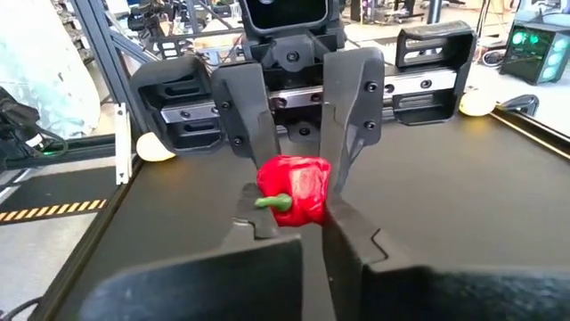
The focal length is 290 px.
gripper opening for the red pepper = 0.026 m
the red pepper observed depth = 0.111 m
